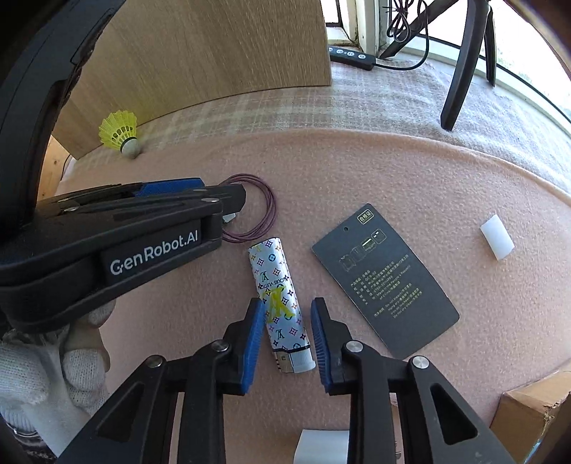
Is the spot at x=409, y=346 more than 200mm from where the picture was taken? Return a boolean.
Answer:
false
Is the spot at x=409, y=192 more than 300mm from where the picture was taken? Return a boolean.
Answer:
false
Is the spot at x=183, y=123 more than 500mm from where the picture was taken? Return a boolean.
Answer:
false
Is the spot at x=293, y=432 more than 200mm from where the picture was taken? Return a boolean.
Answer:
false
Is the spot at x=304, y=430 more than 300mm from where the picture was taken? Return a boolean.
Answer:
false
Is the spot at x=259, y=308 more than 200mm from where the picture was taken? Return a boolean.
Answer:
false
